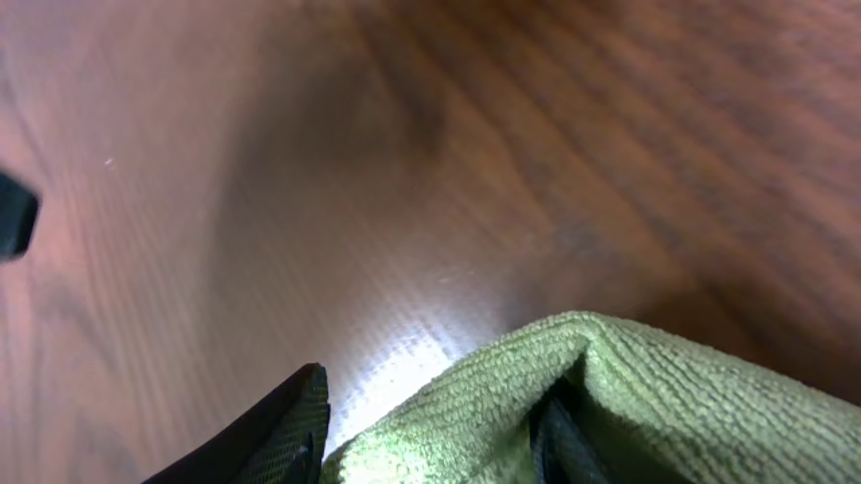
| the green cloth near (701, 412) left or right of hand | right |
